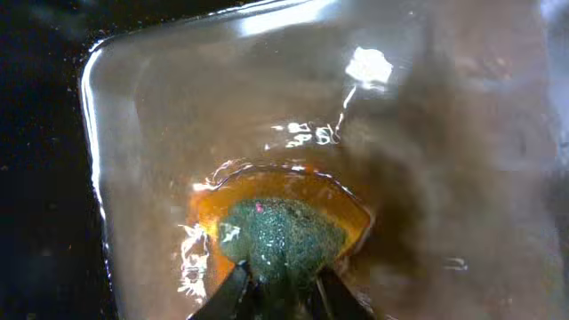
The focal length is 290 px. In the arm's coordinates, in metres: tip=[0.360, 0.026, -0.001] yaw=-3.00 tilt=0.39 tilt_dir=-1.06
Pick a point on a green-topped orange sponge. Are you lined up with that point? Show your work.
Green-topped orange sponge: at (284, 235)
Spot straight below the gripper: (281, 264)
Offset right in the image: about 0.004 m
Offset up in the image: about 0.017 m
Image right, in the arm's axes = (cos(yaw), sin(yaw)) = (cos(-3.00), sin(-3.00)) = (-0.990, -0.141)
Image up, in the arm's axes = (-sin(yaw), cos(yaw)) = (0.141, -0.990)
Move = offset right * image right + offset up * image up = 0.004 * (-0.990, -0.141) + 0.017 * (0.141, -0.990) = (-0.002, -0.017) m
Goal = tip + move = (0.360, 0.026) + (-0.002, -0.017) = (0.358, 0.009) m
Length of the move = sqrt((-0.002)^2 + (-0.017)^2) = 0.017 m
Lined up (within 0.02 m)? 0.017 < 0.02, so yes
